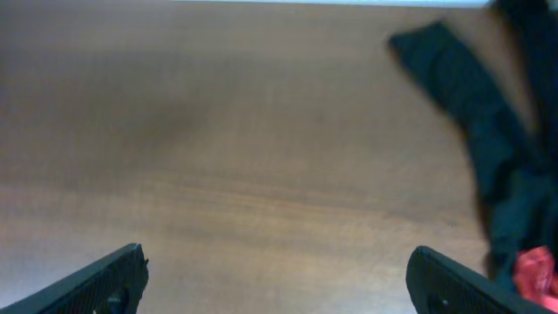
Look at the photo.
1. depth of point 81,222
42.5cm from the camera.
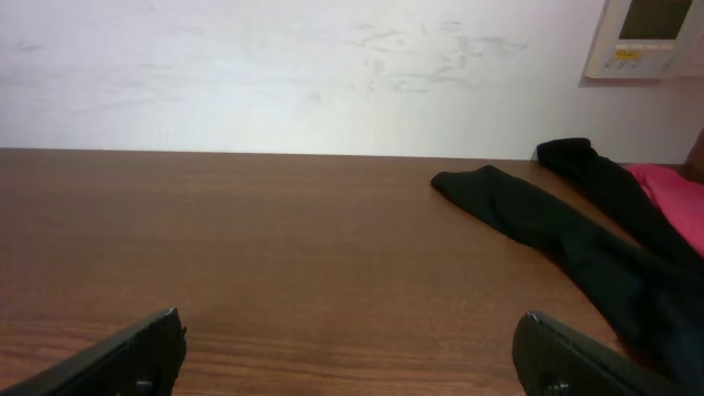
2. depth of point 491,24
52.8cm from the camera.
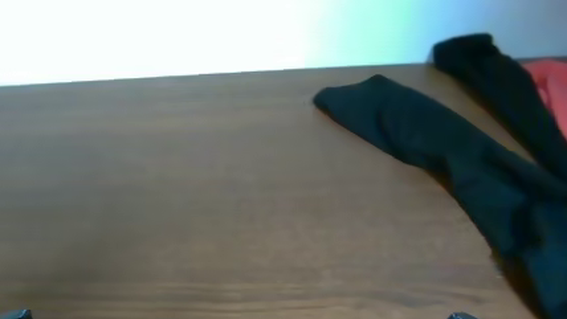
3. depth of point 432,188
46.1cm from the camera.
